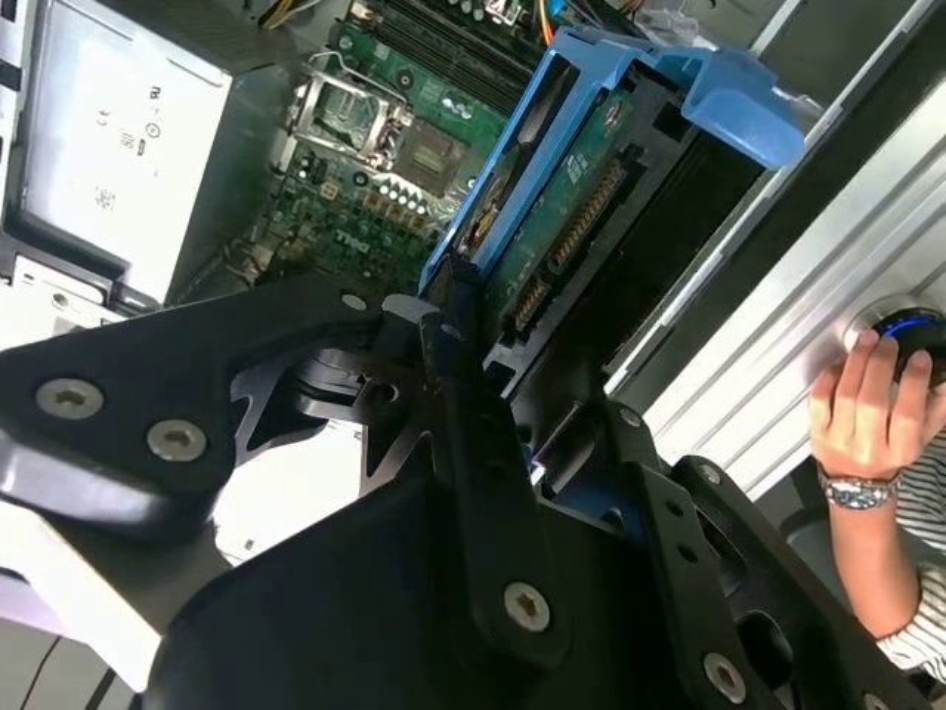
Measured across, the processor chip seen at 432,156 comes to 1.6 in.
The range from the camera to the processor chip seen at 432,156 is 16.1 in.
